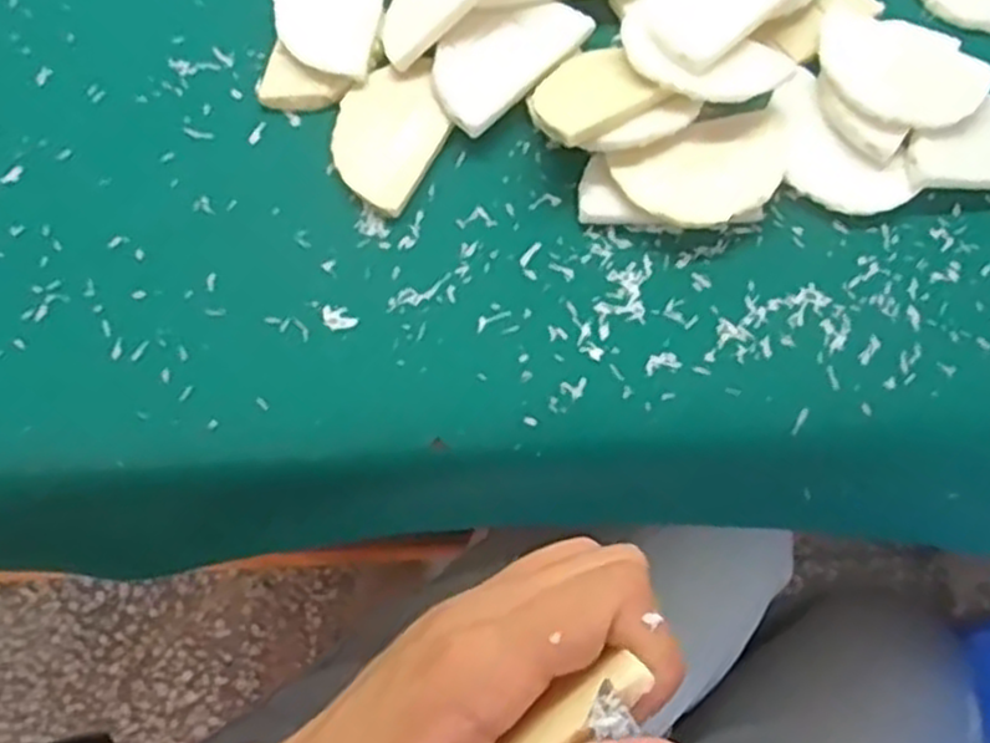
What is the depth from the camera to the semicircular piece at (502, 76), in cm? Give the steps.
Opposite edges: (451, 120), (576, 9)
Physical size across the view ≈ 6.7 cm
Size in pixels = √((576 − 451)² + (120 − 9)²) = 167 px
Focal length ≈ 900 px
Depth = focal length × physical size / size in pixels = 900 × 6.7 / 167 = 36.1 cm
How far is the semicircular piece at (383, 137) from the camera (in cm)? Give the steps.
Opposite edges: (431, 61), (350, 189)
Physical size across the view ≈ 6.0 cm
Size in pixels = √((431 − 350)² + (189 − 61)²) = 151 px
Depth = focal length × physical size / size in pixels = 900 × 6.0 / 151 = 35.8 cm
